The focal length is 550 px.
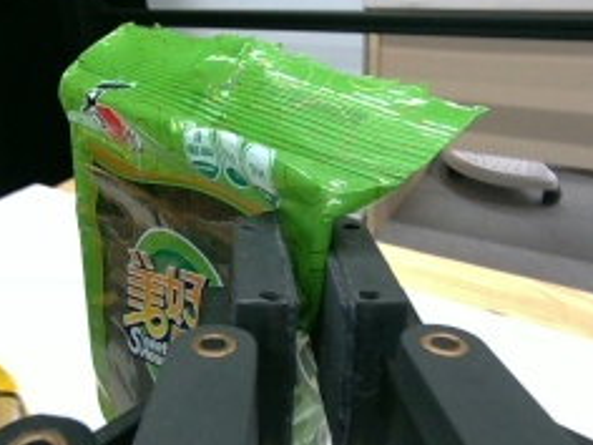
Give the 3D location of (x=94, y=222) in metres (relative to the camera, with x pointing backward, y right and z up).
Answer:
(-0.164, -0.063, 0.000)

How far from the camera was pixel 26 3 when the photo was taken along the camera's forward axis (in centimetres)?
139.3

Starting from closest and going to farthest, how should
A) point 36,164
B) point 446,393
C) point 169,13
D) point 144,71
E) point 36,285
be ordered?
point 446,393 → point 144,71 → point 36,285 → point 169,13 → point 36,164

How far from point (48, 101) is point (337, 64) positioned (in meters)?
0.828

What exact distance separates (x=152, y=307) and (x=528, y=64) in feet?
4.265

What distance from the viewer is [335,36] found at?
141.9 centimetres

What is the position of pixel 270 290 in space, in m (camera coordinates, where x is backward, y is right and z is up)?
(-0.080, -0.004, -0.010)

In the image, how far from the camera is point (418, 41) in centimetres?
135.8

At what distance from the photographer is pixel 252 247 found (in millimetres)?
93

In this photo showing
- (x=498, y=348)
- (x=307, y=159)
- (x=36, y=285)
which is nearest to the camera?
(x=307, y=159)

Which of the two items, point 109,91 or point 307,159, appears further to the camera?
point 109,91

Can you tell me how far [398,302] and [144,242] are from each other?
0.092 m

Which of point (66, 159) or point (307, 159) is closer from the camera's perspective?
point (307, 159)

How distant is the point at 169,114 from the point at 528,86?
132.8 cm

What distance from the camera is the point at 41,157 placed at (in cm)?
154.3

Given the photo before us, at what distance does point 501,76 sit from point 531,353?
1071mm

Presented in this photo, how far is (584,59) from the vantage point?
1.214 m

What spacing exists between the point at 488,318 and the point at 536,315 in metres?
0.047

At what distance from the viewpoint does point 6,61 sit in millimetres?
1396

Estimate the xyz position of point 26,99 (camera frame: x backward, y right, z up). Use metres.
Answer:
(-1.464, -0.757, 0.346)

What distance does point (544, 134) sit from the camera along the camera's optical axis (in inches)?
52.59

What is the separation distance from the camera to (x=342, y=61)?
1.445 meters

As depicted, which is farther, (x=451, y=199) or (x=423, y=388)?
(x=451, y=199)
